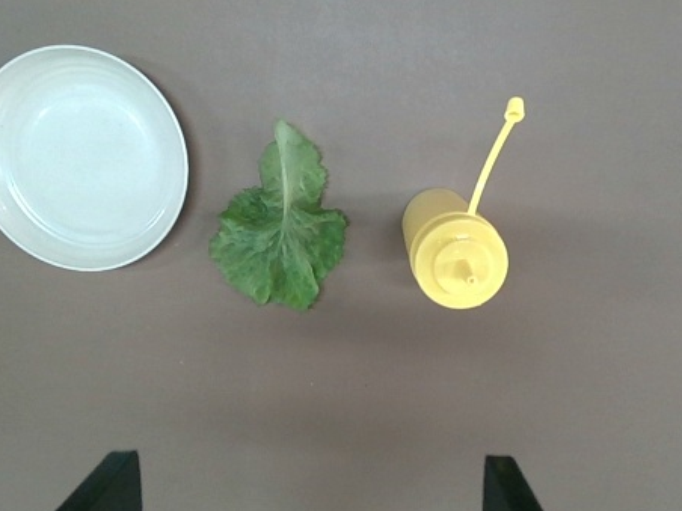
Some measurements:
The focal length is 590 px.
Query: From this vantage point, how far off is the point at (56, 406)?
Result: 61.1 cm
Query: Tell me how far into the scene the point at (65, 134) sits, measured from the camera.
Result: 54.1 cm
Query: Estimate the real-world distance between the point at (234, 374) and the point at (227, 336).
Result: 4.1 cm
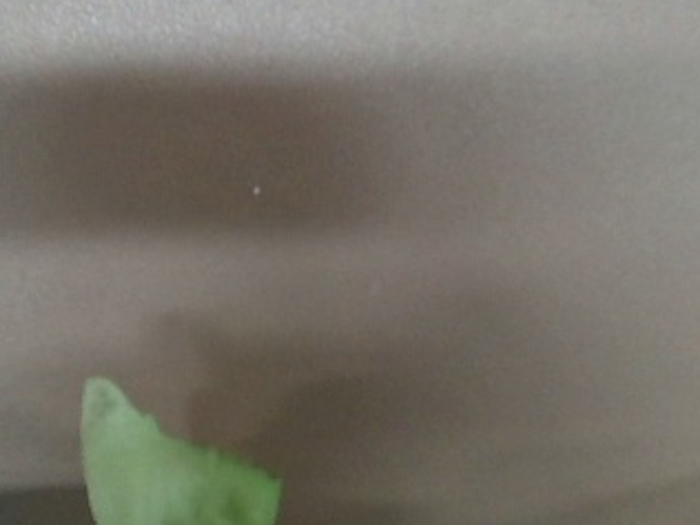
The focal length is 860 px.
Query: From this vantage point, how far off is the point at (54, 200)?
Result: 14.7 cm
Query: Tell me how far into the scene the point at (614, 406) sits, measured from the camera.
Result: 17.2 cm
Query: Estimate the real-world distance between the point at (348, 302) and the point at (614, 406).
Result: 5.6 cm
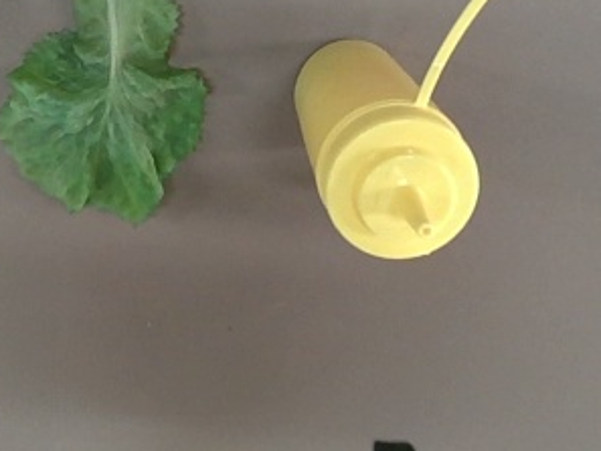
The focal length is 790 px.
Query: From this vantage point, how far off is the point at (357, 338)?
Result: 54.2 cm
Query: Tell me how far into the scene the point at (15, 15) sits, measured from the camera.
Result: 43.6 cm
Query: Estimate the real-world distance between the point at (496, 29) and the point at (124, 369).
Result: 32.6 cm
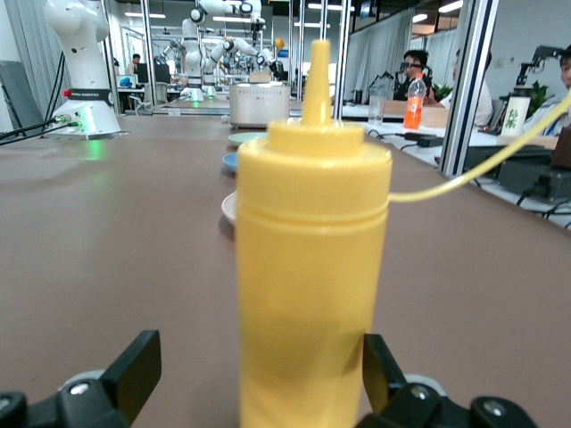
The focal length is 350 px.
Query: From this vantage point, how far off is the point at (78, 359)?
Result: 24.3 cm
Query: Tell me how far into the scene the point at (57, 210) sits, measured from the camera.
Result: 50.7 cm
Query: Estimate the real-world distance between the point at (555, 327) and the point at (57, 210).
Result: 61.7 cm
